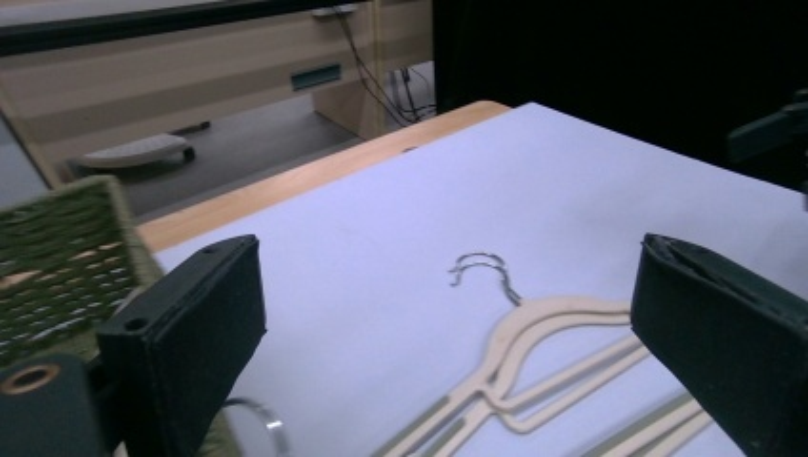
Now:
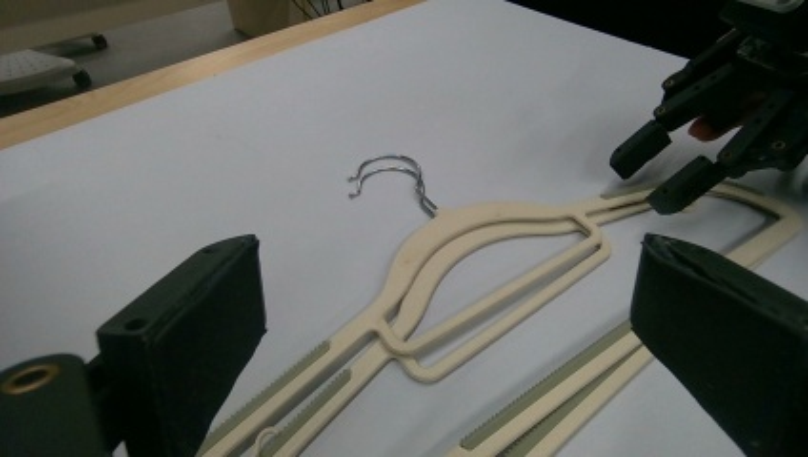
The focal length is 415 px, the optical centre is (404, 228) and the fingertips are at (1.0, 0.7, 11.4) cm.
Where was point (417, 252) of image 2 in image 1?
[508, 332]
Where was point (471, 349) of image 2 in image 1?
[554, 410]
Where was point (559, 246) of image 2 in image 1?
[620, 334]
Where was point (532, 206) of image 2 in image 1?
[597, 301]
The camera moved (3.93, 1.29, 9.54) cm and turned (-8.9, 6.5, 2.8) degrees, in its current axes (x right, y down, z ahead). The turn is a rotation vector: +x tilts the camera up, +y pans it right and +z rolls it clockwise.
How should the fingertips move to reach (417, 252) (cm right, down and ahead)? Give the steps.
Match in image 1: (508, 332)
Lens distortion: small
Corrected for the turn = (508, 332) rotated by (8.9, -6.5, -2.8) degrees = (460, 260)
Disparity in x = 460 − 417 = 43 px
Pixels from centre = 460 − 404 = 56 px
Depth = (focal length × move right − pixels from centre × move ahead) ÷ disparity = (415 × 3.93 − 56 × 9.54) ÷ 43 = (1630.95 − 534.24) ÷ 43 = 1096.71 ÷ 43 = 25.5 cm
Right of the camera = (x − centre x) × depth ÷ focal length = (417 − 404) × 25.5 ÷ 415 = 0.8 cm
Down from the camera = (y − centre y) × depth ÷ focal length = (252 − 228) × 25.5 ÷ 415 = 1.5 cm
From the fingertips = (right, down, depth) − fingertips = (0.8, 1.5, 25.5) − (1.0, 0.7, 11.4) = (-0.2, 0.8, 14.1) cm
Would the fingertips close on that exact spot? no
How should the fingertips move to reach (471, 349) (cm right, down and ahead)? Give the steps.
Match in image 1: (554, 410)
Lens distortion: small
Corrected for the turn = (554, 410) rotated by (8.9, -6.5, -2.8) degrees = (503, 327)
Disparity in x = 503 − 471 = 32 px
Pixels from centre = 503 − 404 = 99 px
Depth = (focal length × move right − pixels from centre × move ahead) ÷ disparity = (415 × 3.93 − 99 × 9.54) ÷ 32 = (1630.95 − 944.46) ÷ 32 = 686.49 ÷ 32 = 21.5 cm
Right of the camera = (x − centre x) × depth ÷ focal length = (471 − 404) × 21.5 ÷ 415 = 3.5 cm
Down from the camera = (y − centre y) × depth ÷ focal length = (349 − 228) × 21.5 ÷ 415 = 6.3 cm
From the fingertips = (right, down, depth) − fingertips = (3.5, 6.3, 21.5) − (1.0, 0.7, 11.4) = (2.5, 5.6, 10.1) cm
Would the fingertips close on that exact spot? no
